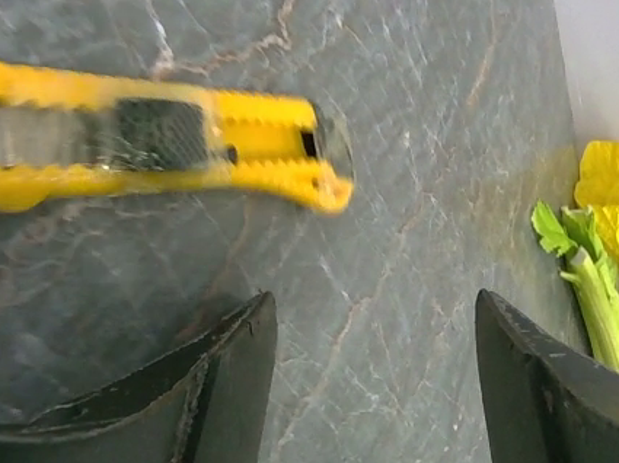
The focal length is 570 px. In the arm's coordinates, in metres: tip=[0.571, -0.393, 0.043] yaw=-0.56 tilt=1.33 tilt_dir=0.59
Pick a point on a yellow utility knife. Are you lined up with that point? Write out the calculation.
Yellow utility knife: at (3, 136)
Going straight down, the gripper lands at: (287, 311)
Error right in the picture ≈ -0.085 m
Error up in the picture ≈ 0.021 m
Picture right, in the arm's axes = (cos(yaw), sin(yaw)) = (cos(-0.56), sin(-0.56)) = (0.847, -0.531)
Picture up, in the arm's axes = (-sin(yaw), cos(yaw)) = (0.531, 0.847)
Move = error right × picture right + error up × picture up = -0.085 × (0.847, -0.531) + 0.021 × (0.531, 0.847) = (-0.061, 0.063) m
Target = tip + move = (0.571, -0.393) + (-0.061, 0.063) = (0.510, -0.330) m
Length of the move = √((-0.061)² + 0.063²) = 0.088 m
Lined up (within 0.02 m)? 0.088 ≥ 0.02, so no
